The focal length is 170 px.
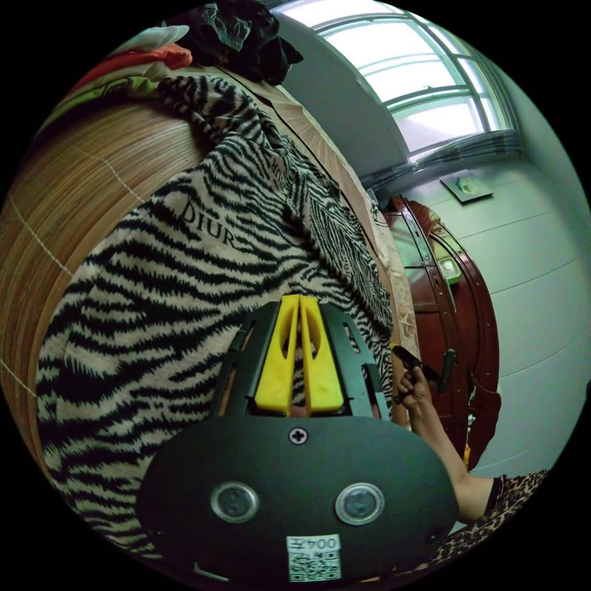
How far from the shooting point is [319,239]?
0.377 metres

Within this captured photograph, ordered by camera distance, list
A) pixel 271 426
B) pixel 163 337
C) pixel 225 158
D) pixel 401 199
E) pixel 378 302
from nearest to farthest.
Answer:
1. pixel 271 426
2. pixel 163 337
3. pixel 225 158
4. pixel 378 302
5. pixel 401 199

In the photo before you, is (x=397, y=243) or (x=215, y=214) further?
(x=397, y=243)

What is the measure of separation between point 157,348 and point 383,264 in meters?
1.323

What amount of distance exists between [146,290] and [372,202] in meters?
2.226

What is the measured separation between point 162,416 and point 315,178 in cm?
66.5

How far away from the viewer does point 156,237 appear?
0.361ft

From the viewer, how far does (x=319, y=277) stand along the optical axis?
33.1cm

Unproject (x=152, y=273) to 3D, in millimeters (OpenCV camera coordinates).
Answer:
(-120, -23, 112)

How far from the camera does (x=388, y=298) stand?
2.489 feet

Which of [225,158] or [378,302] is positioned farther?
[378,302]

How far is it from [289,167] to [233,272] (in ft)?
0.914

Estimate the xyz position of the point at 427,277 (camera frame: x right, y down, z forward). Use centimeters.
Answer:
(119.0, -21.6, 134.0)

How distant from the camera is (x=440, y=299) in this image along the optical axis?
1.192 m

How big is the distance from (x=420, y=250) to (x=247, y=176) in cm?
190.6

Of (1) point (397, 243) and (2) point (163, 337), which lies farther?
(1) point (397, 243)

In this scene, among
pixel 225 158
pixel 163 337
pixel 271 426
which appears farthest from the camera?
pixel 225 158

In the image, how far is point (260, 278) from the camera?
21.1 cm

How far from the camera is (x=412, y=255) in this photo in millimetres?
1521

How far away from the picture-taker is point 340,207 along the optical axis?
58.3 cm

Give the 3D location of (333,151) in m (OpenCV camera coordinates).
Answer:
(0.298, -1.290, 1.152)

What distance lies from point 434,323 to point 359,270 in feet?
3.583

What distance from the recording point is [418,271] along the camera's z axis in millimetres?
1414
